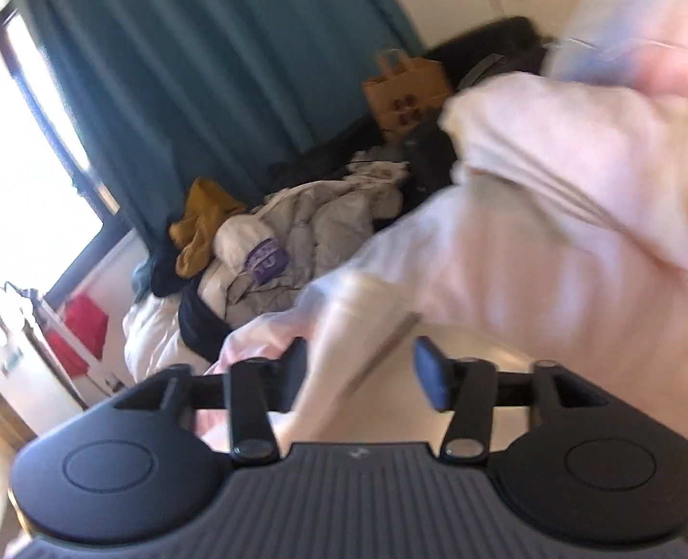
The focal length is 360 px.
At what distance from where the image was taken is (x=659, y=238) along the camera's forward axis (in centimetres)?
18.8

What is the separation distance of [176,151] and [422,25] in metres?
1.174

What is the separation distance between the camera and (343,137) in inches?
52.42

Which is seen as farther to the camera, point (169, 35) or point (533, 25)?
point (169, 35)

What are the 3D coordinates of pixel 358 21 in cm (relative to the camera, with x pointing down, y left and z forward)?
(-111.2, -4.9, 126.9)

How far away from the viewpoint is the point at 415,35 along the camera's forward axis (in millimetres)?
1347

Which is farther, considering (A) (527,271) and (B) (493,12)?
(B) (493,12)

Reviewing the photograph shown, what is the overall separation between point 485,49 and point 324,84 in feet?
2.164

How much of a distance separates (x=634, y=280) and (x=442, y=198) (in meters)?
0.216

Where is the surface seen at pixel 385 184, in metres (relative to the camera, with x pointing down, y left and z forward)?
(-0.260, -0.112, 0.963)

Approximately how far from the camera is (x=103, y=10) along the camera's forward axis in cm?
87.8

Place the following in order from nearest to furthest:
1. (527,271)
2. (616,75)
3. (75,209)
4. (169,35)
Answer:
(527,271) < (616,75) < (169,35) < (75,209)

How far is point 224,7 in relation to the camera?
3.498 ft

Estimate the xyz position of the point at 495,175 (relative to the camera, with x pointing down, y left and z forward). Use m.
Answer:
(-0.113, -0.166, 0.359)

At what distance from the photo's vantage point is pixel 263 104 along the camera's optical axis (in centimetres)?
127.0

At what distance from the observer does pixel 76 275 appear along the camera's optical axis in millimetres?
1259

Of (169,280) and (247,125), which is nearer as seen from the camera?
(169,280)

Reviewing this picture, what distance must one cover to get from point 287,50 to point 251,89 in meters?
0.221

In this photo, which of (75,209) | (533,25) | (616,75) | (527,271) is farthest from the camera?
(75,209)

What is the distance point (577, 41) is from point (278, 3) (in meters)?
1.262

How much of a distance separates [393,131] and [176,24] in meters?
0.965

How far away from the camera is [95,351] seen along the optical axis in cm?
112.3

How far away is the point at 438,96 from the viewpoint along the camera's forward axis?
110.5 centimetres
